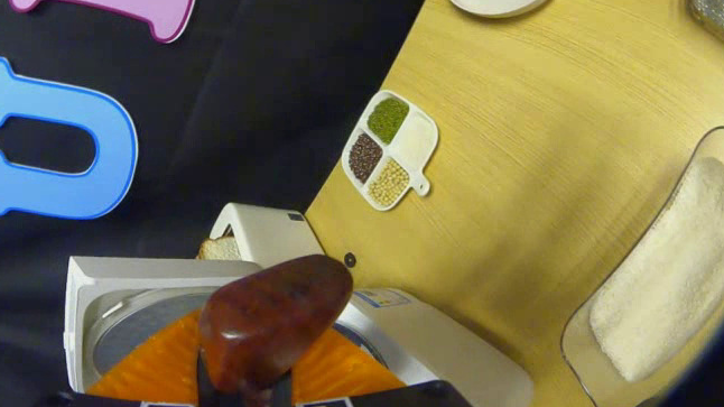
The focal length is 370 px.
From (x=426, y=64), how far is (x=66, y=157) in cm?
60.7

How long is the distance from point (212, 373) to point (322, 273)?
0.180 ft

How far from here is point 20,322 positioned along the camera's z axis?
0.51m

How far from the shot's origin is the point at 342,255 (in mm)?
624

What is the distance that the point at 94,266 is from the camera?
209 millimetres

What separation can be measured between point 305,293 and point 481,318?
0.36 meters

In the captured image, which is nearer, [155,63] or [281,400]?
[281,400]

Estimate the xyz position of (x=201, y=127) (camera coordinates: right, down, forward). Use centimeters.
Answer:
(-26.2, -14.1, 53.7)

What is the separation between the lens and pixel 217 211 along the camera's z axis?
656mm

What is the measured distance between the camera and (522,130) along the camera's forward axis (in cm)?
39.7

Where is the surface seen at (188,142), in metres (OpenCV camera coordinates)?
(-0.287, -0.112, 0.542)

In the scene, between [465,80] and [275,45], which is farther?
[275,45]

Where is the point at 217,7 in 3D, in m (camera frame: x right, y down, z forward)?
(-0.196, -0.331, 0.428)

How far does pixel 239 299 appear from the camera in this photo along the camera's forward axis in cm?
10.5

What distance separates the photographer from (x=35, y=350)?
0.54 m

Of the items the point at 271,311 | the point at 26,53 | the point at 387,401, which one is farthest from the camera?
the point at 26,53

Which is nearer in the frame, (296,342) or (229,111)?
(296,342)

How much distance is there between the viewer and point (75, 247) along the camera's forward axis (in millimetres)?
538

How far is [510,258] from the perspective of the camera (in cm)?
39.8

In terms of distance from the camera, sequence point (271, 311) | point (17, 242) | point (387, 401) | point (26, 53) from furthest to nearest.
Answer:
point (17, 242), point (26, 53), point (271, 311), point (387, 401)

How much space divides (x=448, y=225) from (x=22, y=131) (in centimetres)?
65.9

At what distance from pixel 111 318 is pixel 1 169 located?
0.45 metres

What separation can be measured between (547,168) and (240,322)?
37.8 cm
